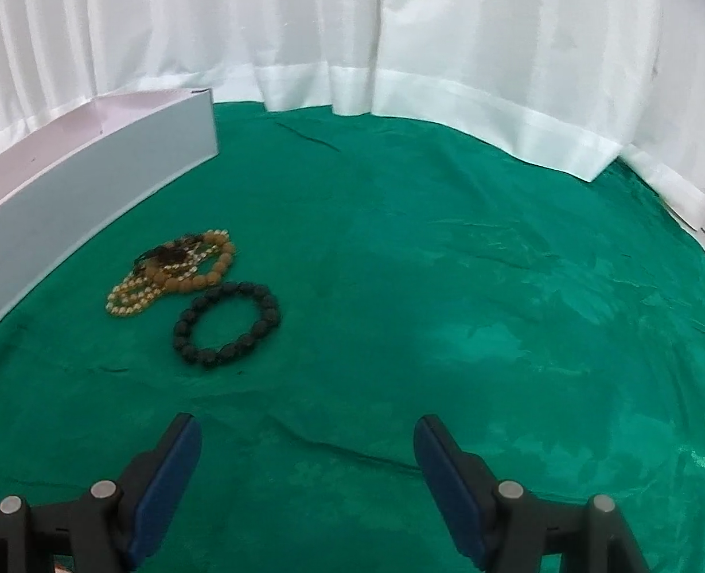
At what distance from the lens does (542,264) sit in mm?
306

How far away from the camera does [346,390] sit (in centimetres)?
20.0

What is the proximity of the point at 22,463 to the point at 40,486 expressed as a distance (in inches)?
0.97

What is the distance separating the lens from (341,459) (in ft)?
0.55

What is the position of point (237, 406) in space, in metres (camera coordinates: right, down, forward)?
(-0.065, 0.068, 0.183)

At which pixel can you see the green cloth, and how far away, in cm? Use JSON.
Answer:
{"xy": [484, 327], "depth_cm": 24.4}

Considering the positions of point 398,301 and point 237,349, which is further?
point 398,301

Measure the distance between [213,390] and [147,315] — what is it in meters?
0.09

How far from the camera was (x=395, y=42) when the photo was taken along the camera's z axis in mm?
479

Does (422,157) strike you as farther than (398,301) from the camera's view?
Yes

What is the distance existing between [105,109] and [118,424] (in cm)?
55.4

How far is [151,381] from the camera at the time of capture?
0.615 feet

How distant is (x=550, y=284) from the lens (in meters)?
0.29

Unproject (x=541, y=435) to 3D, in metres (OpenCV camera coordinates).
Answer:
(0.124, 0.090, 0.186)

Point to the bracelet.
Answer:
[227, 322]

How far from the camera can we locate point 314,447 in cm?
17.2

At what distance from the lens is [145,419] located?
0.17 meters

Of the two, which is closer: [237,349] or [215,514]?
[215,514]

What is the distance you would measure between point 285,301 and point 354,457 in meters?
0.12
